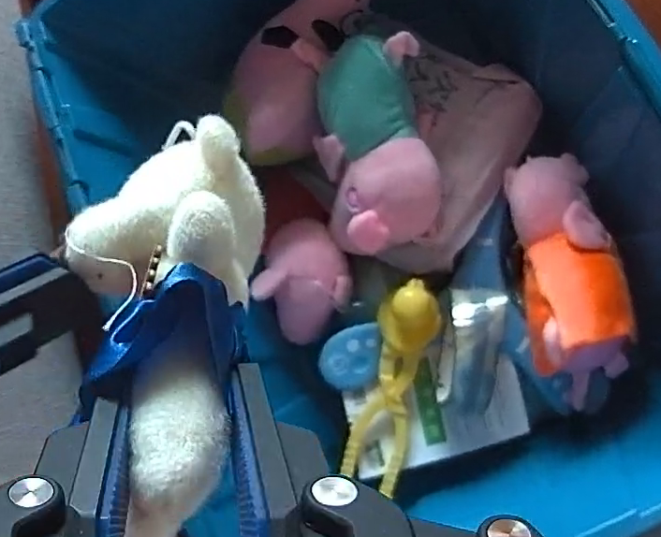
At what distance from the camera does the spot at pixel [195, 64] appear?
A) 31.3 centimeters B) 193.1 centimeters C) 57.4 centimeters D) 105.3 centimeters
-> C
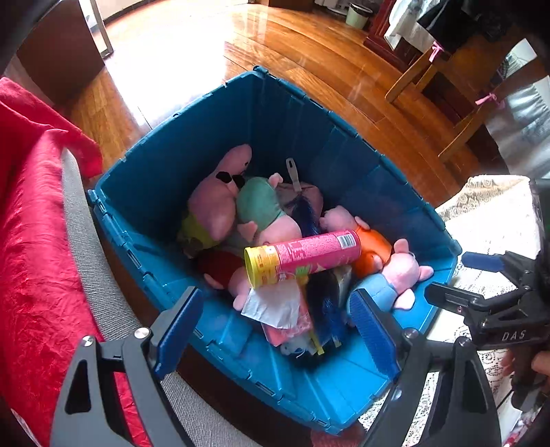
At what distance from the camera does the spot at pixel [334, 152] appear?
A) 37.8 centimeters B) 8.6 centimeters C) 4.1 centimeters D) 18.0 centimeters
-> A
